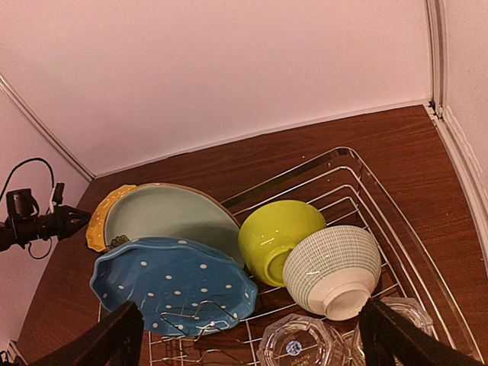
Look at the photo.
For the fingers to line up with the yellow-green bowl at pixel column 278, row 225, the hand should shift 3.1 centimeters to the right.
To be in line with the blue plate at pixel column 168, row 274, the fingertips should slide 8.8 centimeters to the left.
Measured left/right from the fingertips, the dish rack at pixel column 336, row 182 sits 14.5 centimeters to the right.
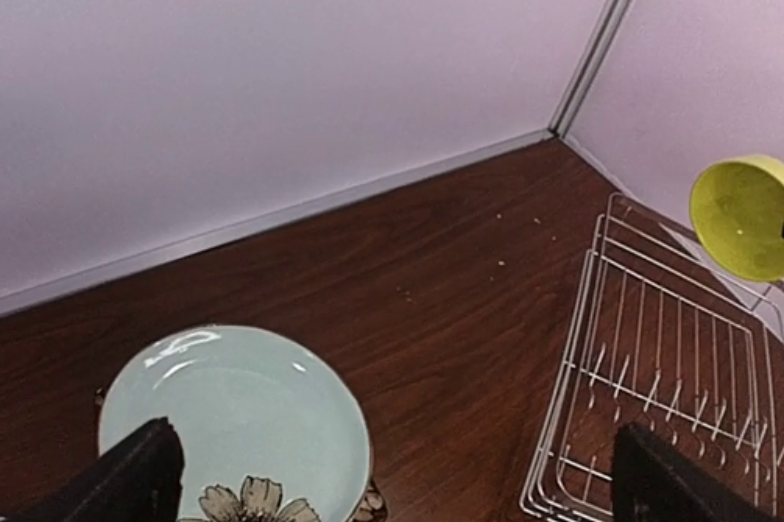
For the fingers to line up with the yellow-green bowl at pixel column 742, row 198, the hand should shift 29.3 centimeters to the right.
To be in line with the white bowl at pixel column 268, row 421, the fingertips should slide 9.4 centimeters to the left.
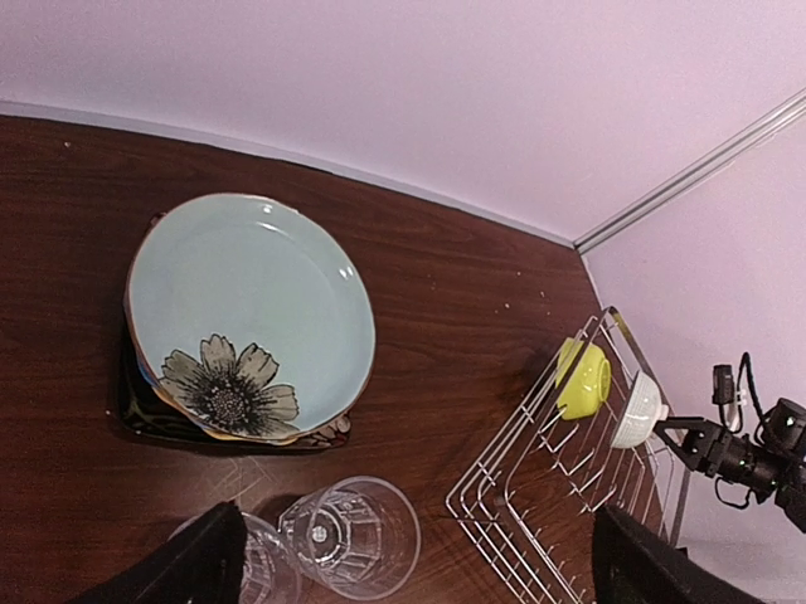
For the fingers to line up with the white bowl at pixel column 249, row 313, the hand should shift 12.5 centimeters to the left.
To be in line with the grey flower at pixel column 224, row 390, the fingertips should slide 13.0 centimeters to the left.
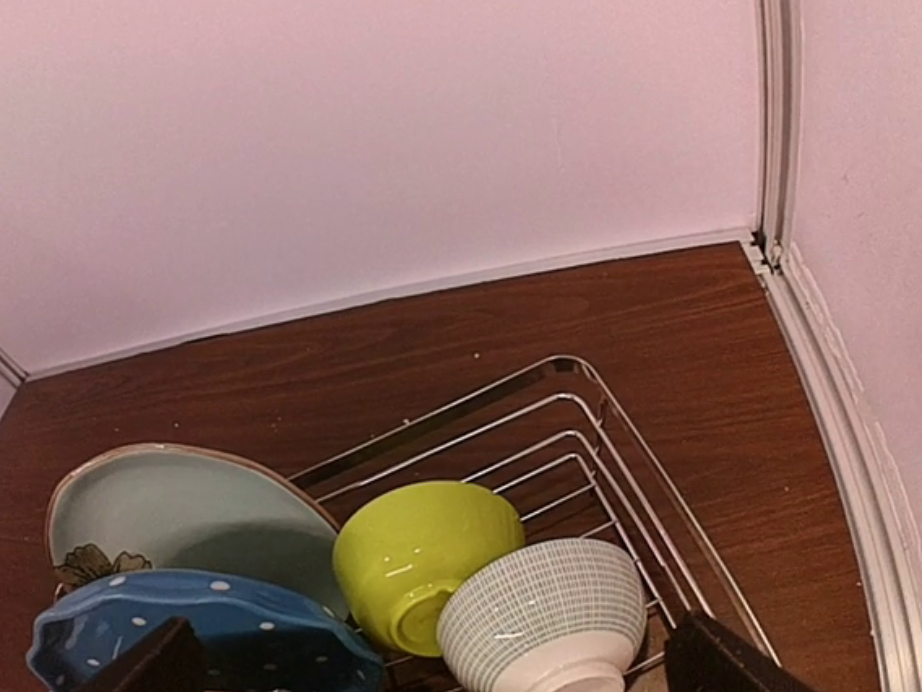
For the fingers to line up with the dish rack at pixel column 544, row 434, the hand should shift 8.5 centimeters to the right.
To be in line with the blue dotted plate at pixel column 270, row 640, the fingertips should slide 8.1 centimeters to the left.
